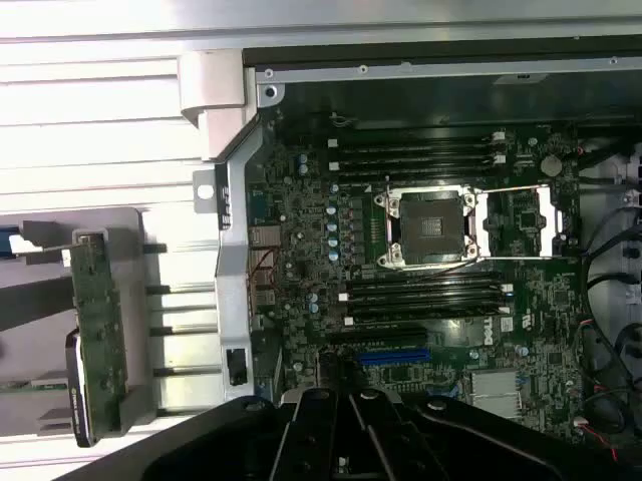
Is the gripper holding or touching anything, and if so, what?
The gripper's fingertips are over the lower part of the circuit board, but it is not clear whether they are holding or touching anything.
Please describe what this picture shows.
A black robotic gripper reaches over a green Dell motherboard with an open processor socket inside a metal computer case, while a grey holder containing a circuit card stands to the left on a ridged light surface.
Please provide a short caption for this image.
Robotic gripper above an open computer's motherboard
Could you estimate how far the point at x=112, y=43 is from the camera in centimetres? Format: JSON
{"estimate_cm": 36.6}
